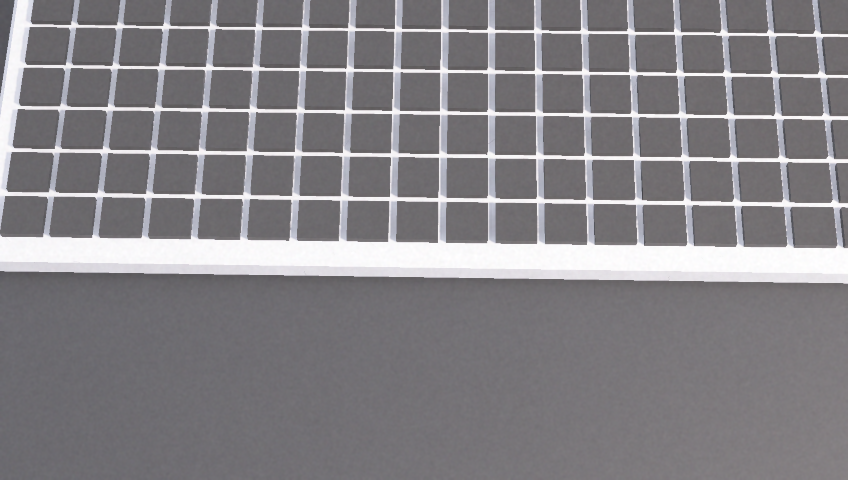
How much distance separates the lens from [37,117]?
1.878 feet

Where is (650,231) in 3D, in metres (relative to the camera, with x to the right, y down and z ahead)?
(0.087, -0.003, 0.551)

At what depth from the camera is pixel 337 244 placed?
553mm

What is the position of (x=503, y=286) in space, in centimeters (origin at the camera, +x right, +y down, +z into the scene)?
(3.1, 1.8, 56.1)

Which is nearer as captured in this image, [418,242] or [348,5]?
[418,242]

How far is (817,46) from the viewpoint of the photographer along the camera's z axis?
1.924 ft

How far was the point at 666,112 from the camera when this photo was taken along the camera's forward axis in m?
0.573

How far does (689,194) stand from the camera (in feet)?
1.840

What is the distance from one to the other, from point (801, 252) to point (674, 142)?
0.212 feet

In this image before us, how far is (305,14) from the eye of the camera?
59.4 cm

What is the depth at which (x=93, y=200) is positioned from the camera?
1.831ft

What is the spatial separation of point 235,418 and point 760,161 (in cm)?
22.7

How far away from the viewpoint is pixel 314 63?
58.1 cm

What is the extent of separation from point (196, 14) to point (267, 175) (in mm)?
80

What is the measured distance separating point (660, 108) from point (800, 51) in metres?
0.064

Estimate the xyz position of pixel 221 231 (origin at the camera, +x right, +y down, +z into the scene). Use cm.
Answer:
(-7.8, -0.3, 55.3)

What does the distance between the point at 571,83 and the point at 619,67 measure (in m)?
0.021

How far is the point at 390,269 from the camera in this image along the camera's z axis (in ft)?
1.817

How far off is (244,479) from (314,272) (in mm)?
84
